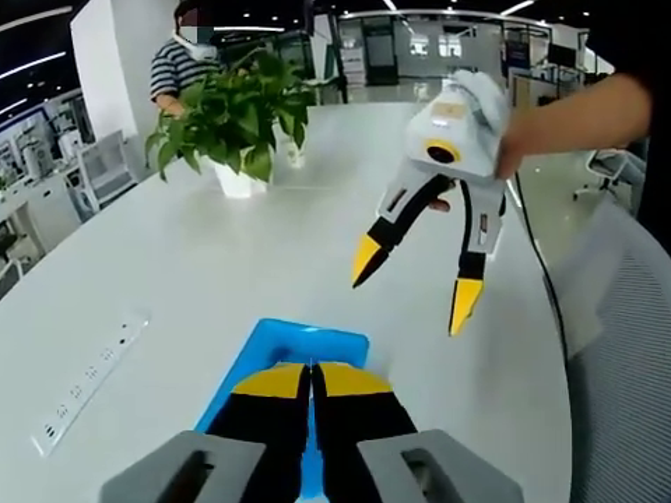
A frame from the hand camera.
<question>I'm trying to figure out how much farther back the point at (373, 194) is than the container at (291, 341). Any idea? Report lengths in mm.</question>
<answer>312 millimeters.</answer>
<question>I'm trying to figure out how much farther back the person at (181, 67) is than the point at (379, 281). Any idea? Report lengths in mm.</question>
<answer>662 millimeters.</answer>
<question>I'm trying to figure out how much farther back the point at (161, 7) is than the point at (484, 352). Any idea? Report lengths in mm.</question>
<answer>1698 millimeters.</answer>
